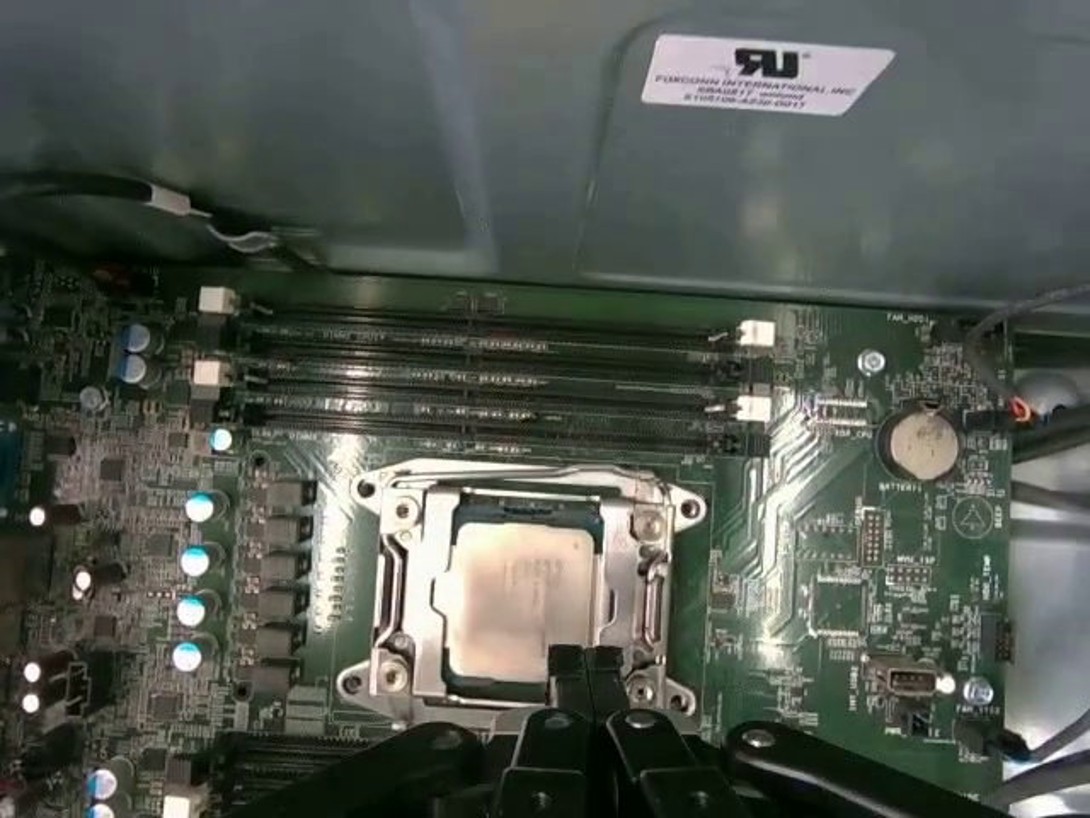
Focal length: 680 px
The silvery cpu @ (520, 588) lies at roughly 18.7 cm from the camera.
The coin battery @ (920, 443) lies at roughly 19.3 cm from the camera.
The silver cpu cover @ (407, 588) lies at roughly 18.9 cm from the camera.
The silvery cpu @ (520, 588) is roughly 4.4 cm across.
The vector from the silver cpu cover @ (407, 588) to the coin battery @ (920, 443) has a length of 15.2 cm.
